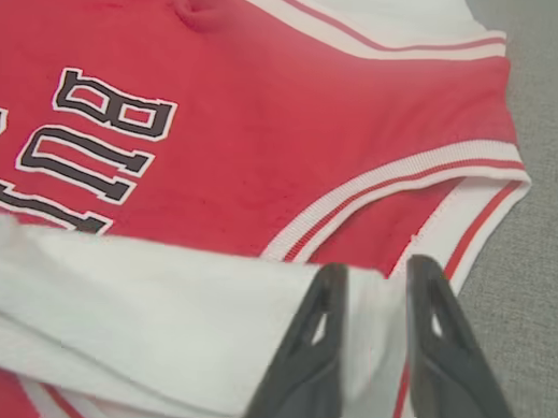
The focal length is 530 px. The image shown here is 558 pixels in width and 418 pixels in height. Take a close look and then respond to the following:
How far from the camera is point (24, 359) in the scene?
0.137 m

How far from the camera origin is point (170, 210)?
0.666ft

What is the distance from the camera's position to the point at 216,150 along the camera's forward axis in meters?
0.218

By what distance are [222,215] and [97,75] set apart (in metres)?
0.113

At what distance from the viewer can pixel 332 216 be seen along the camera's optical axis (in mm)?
187

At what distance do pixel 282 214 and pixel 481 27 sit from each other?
0.144 metres

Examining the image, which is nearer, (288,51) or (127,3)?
(288,51)

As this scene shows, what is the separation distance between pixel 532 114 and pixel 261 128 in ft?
0.384

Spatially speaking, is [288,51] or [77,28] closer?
[288,51]

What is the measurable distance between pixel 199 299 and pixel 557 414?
10.4cm

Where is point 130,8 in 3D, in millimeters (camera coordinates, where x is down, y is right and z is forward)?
(-112, -81, 307)

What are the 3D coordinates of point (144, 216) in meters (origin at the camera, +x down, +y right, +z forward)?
(0.002, -0.047, 0.203)

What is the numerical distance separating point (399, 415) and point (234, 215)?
3.60 inches

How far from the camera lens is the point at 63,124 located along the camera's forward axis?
242mm

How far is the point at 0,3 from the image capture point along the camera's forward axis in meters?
0.334

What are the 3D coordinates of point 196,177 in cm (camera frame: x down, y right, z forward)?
(-1.2, -3.1, 21.1)

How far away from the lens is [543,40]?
10.04 inches

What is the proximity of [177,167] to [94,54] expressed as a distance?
10.0 cm

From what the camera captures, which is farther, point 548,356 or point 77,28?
point 77,28

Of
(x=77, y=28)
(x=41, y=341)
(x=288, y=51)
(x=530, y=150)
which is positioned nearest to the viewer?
(x=41, y=341)

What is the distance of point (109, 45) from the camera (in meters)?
0.282

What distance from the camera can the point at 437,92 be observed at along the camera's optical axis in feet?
0.704

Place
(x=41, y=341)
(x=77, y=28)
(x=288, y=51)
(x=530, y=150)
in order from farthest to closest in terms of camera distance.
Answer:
(x=77, y=28) → (x=288, y=51) → (x=530, y=150) → (x=41, y=341)
